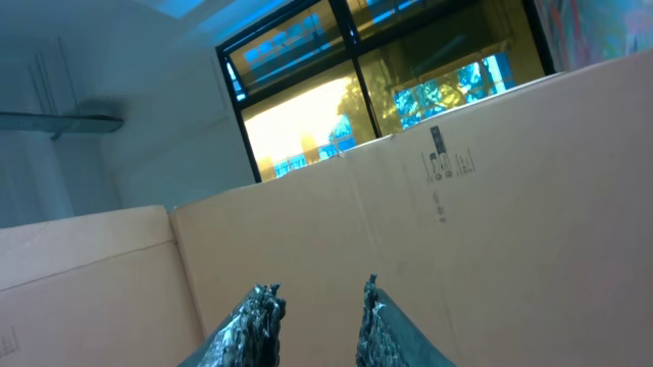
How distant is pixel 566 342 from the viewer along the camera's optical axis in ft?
2.30

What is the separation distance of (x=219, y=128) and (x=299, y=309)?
2588 millimetres

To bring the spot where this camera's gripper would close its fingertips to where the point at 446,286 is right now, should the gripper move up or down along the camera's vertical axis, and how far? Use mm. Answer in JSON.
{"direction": "down", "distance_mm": 220}

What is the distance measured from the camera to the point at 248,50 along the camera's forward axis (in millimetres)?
3137

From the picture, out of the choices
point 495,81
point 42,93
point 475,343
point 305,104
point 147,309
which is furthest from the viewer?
point 42,93

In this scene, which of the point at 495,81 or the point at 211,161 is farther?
the point at 211,161

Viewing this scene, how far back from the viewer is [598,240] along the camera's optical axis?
2.191 ft

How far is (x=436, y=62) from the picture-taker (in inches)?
100.40

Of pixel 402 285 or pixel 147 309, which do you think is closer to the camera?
pixel 402 285

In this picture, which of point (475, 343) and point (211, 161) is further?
point (211, 161)

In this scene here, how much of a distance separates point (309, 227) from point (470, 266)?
16.93 inches

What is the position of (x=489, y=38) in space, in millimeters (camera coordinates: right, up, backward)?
(1204, 1046, -2386)

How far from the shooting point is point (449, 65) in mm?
2518

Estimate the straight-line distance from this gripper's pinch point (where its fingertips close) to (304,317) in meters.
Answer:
0.96

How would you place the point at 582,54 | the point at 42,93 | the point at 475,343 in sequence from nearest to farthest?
the point at 475,343, the point at 582,54, the point at 42,93

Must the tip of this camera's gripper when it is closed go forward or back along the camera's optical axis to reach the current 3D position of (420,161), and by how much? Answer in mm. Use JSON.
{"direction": "forward", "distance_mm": 705}

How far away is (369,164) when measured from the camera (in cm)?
85.8

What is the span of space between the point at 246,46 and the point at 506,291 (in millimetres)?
3074

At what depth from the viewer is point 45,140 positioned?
3526 millimetres

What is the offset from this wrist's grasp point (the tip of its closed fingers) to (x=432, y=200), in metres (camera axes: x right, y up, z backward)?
(0.262, -0.009, -0.705)

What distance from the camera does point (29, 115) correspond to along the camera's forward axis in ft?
10.16

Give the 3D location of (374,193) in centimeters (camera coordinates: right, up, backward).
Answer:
(13.3, -2.9, -85.8)

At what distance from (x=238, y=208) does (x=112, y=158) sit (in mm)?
3471

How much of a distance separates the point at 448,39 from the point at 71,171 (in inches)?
158.72

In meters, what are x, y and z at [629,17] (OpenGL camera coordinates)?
(1.017, 0.548, -1.096)

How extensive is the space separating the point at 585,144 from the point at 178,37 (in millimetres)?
3320

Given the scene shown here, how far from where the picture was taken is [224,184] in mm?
3268
